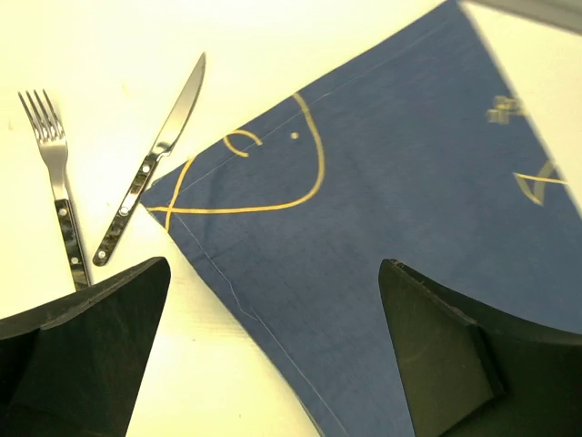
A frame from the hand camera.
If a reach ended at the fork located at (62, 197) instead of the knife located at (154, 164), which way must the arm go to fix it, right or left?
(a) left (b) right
b
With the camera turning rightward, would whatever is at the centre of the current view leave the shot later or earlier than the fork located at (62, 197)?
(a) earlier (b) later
b
